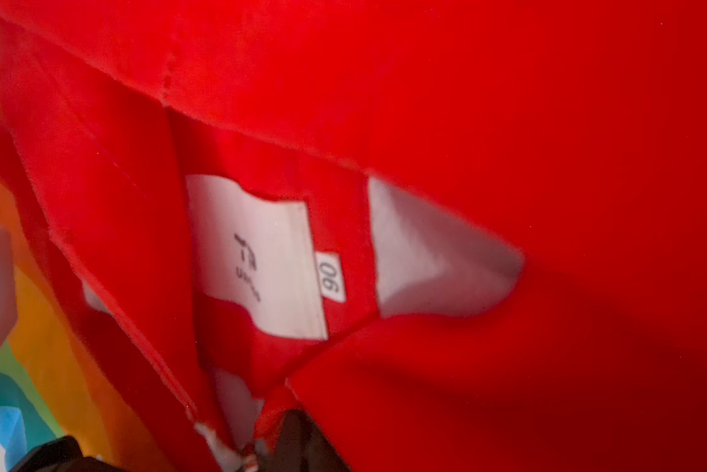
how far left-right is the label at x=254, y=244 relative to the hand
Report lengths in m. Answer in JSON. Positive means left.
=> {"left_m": 0.017}
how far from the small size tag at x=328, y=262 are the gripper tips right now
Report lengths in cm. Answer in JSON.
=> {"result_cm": 3.7}
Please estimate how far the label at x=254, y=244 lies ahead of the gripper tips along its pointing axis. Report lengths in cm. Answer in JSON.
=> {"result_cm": 2.1}
